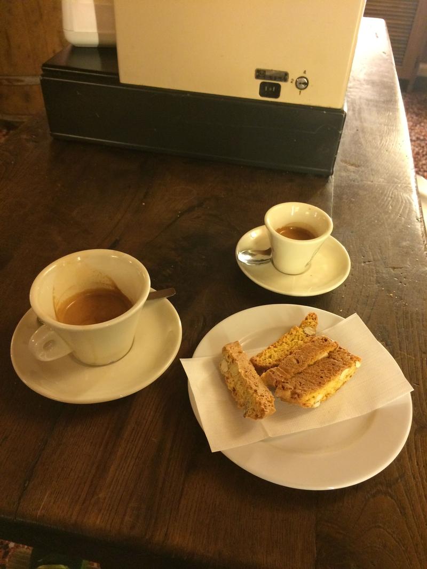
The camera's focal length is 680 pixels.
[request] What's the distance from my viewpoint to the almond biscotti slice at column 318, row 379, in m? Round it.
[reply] It's about 0.55m away.
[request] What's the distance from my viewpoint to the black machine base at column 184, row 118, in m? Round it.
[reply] It's about 0.84m away.
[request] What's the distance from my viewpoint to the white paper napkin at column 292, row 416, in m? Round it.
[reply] It's about 0.54m away.
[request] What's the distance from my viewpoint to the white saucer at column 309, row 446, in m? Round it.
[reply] It's about 0.52m away.
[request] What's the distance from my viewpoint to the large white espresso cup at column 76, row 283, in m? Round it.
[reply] It's about 0.59m away.
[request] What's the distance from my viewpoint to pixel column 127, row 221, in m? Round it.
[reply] It's about 0.77m away.
